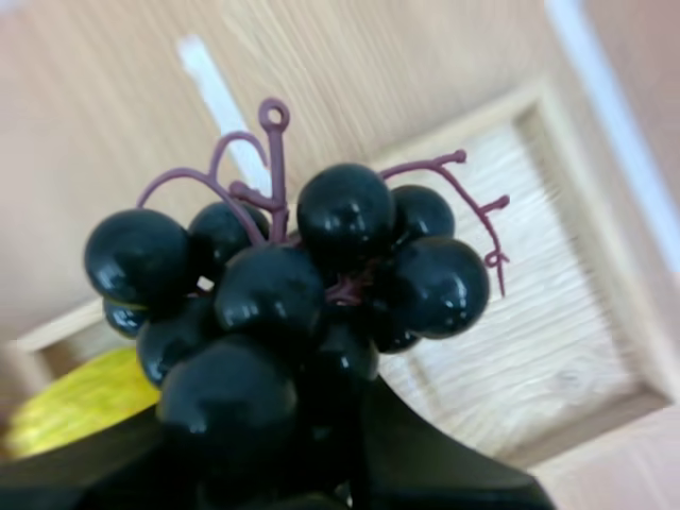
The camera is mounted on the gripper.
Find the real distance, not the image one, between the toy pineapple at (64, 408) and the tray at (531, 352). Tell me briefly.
approx 19.5 centimeters
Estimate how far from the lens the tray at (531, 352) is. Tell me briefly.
It's about 19.4 centimeters away.
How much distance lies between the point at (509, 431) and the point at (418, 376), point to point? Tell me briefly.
About 5.2 centimeters, straight-line.
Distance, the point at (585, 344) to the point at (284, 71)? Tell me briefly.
19.3 centimeters
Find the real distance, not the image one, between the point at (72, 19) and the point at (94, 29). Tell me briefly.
approx 1.1 centimeters
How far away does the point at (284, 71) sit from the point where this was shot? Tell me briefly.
Looks like 19.6 centimeters.
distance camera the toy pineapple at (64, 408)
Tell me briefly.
I'd say 14.4 centimeters.
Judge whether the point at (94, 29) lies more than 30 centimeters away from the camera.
No
